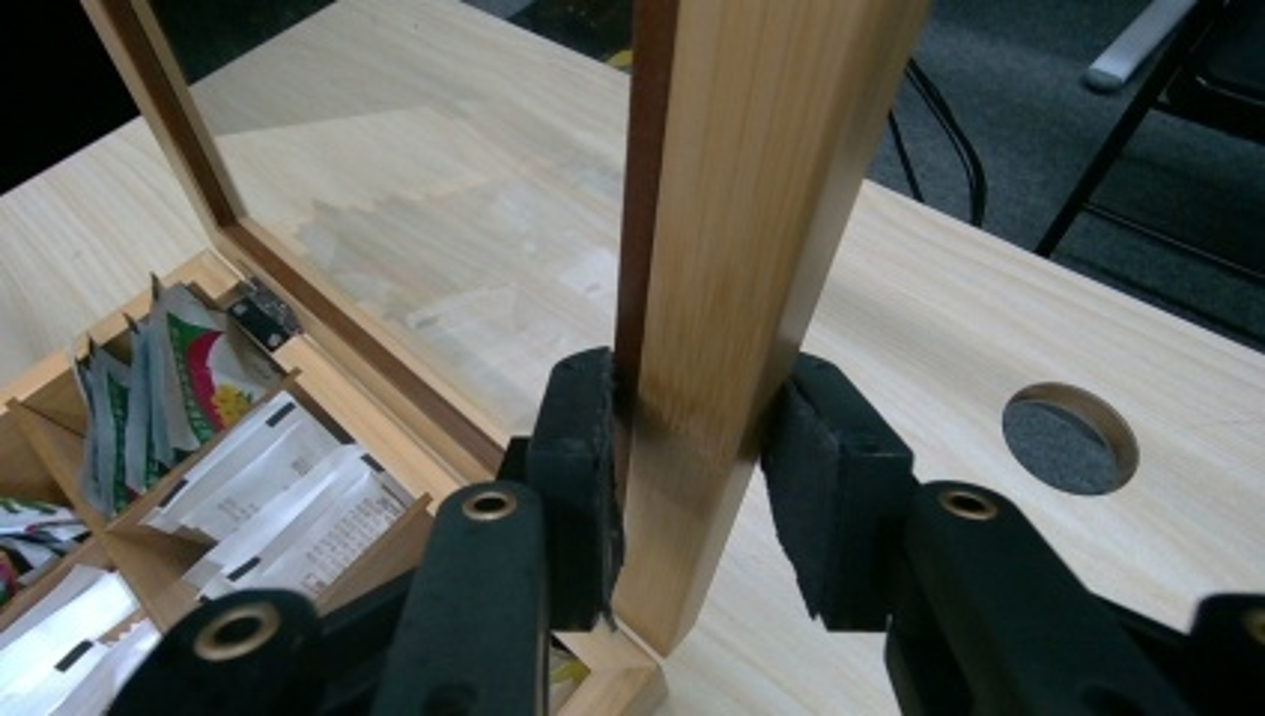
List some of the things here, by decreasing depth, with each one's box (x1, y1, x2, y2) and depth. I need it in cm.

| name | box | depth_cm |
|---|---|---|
| green tea packet | [149, 283, 280, 468] | 23.0 |
| green tea packet | [90, 343, 137, 516] | 22.3 |
| green tea packet | [143, 274, 176, 471] | 20.0 |
| green tea packet | [125, 316, 164, 495] | 19.7 |
| green tea packet | [69, 340, 110, 513] | 19.3 |
| white tea packet | [0, 573, 137, 698] | 18.9 |
| white tea packet | [57, 621, 161, 716] | 17.7 |

